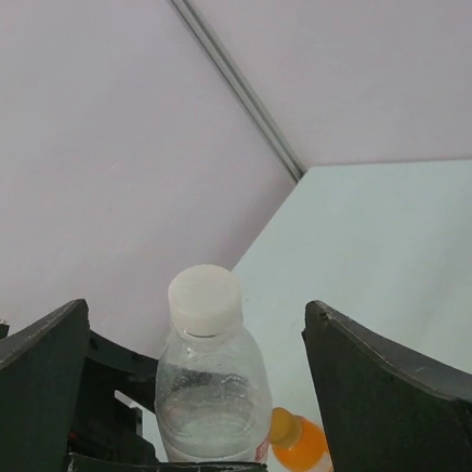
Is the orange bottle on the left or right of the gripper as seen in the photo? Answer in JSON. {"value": "right"}
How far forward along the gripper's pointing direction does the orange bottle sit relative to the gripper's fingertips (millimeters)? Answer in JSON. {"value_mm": 59}
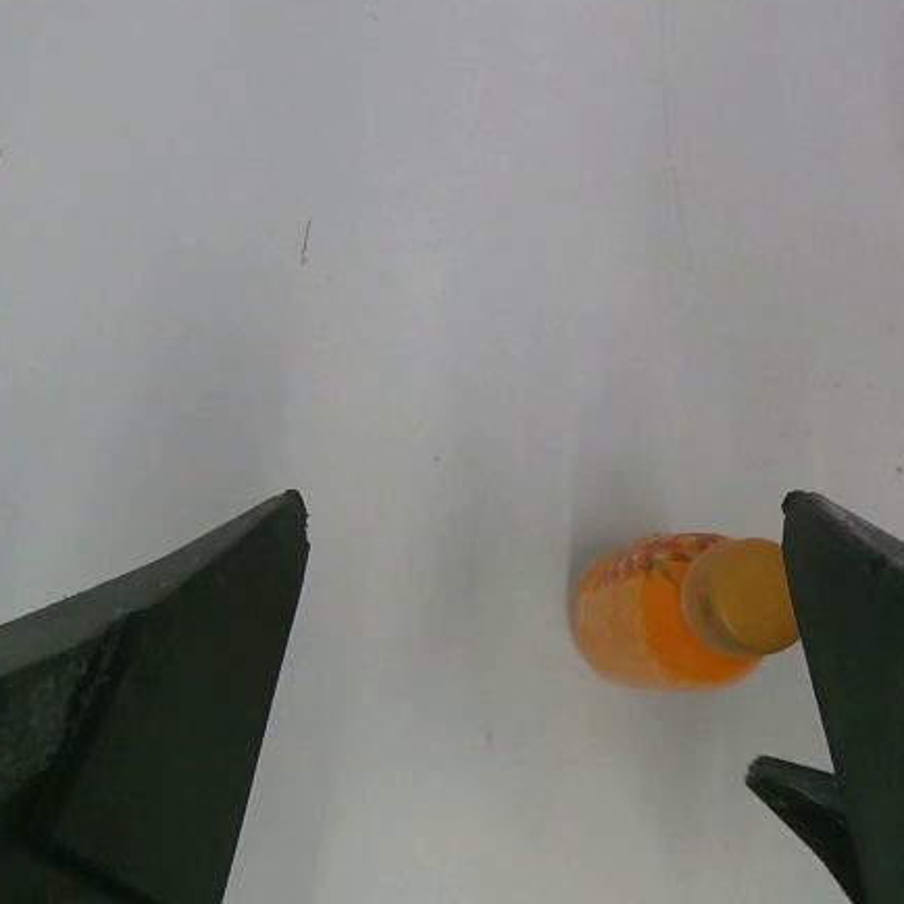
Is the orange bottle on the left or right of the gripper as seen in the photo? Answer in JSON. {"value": "right"}
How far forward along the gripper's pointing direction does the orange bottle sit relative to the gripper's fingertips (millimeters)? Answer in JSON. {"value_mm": 47}
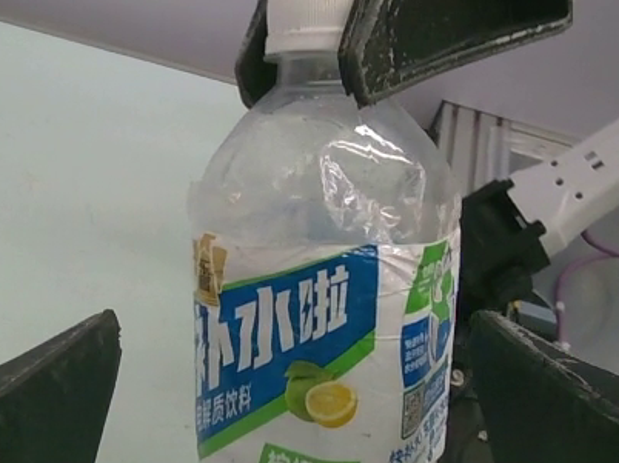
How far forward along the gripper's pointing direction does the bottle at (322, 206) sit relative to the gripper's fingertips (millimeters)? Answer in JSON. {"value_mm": 15}
